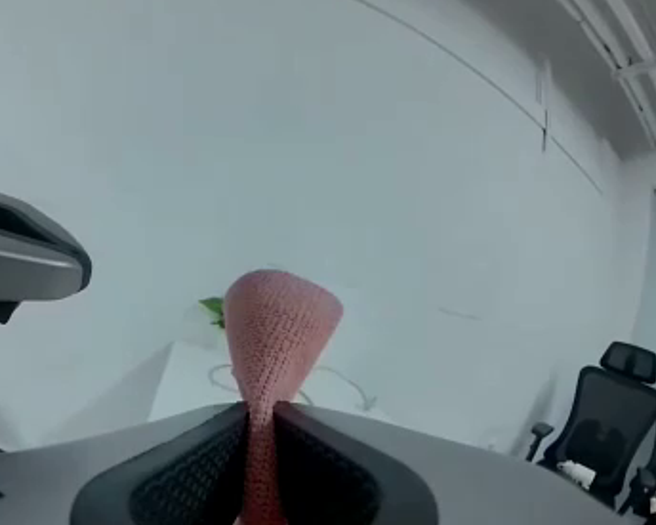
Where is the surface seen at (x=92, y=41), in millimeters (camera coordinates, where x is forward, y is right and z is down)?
(579, -699, -706)

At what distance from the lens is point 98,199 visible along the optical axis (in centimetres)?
66.6

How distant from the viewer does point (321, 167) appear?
92.3 centimetres

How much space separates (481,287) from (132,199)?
1.409 m

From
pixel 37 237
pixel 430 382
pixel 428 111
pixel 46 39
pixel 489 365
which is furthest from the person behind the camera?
pixel 489 365

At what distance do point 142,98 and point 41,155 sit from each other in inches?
14.24

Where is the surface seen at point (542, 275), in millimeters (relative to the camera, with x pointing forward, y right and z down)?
(1469, 1192, 73)

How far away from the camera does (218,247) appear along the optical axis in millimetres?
824

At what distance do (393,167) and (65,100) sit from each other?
111.5 centimetres

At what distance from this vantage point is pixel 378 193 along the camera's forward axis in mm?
1015

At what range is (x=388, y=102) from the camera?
995 mm

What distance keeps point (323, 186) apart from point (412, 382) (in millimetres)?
877

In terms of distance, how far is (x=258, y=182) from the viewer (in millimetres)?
849

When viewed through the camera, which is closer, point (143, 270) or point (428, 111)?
point (143, 270)

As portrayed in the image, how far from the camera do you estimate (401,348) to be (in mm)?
1130

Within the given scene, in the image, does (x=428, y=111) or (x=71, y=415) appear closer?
(x=71, y=415)

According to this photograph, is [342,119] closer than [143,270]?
No

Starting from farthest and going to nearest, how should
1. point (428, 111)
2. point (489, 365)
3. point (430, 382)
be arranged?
1. point (489, 365)
2. point (430, 382)
3. point (428, 111)

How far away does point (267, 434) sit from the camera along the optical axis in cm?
9.6

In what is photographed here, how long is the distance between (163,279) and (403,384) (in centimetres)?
100.5

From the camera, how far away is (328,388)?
0.836 m

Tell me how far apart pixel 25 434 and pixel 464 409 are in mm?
1902

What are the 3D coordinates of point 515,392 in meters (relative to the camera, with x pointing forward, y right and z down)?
(1.517, 1.119, 0.742)
